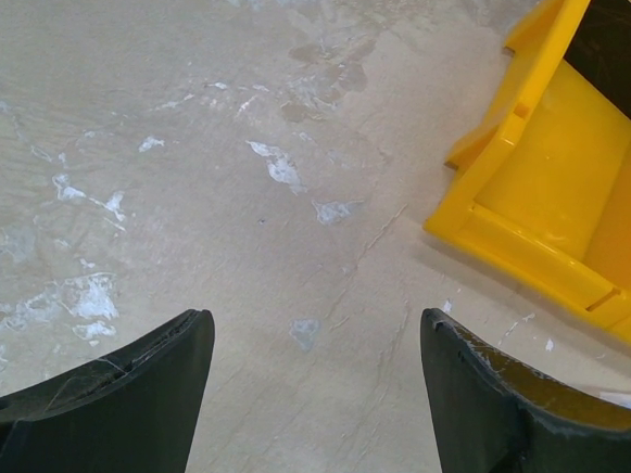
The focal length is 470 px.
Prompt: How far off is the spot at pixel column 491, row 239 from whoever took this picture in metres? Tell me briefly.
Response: Estimated at 0.239 metres.

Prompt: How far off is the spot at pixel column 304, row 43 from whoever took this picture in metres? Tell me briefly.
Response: Estimated at 0.279 metres.

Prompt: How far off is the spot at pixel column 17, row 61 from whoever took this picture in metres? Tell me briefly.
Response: Estimated at 0.256 metres.

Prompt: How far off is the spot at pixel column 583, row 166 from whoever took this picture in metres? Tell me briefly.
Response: Estimated at 0.295 metres.

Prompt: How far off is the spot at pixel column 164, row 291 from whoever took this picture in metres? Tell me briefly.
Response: Estimated at 0.251 metres.

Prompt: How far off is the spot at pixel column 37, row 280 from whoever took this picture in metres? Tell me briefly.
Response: Estimated at 0.243 metres.

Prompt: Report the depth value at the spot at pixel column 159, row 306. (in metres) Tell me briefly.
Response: Maybe 0.249 metres.

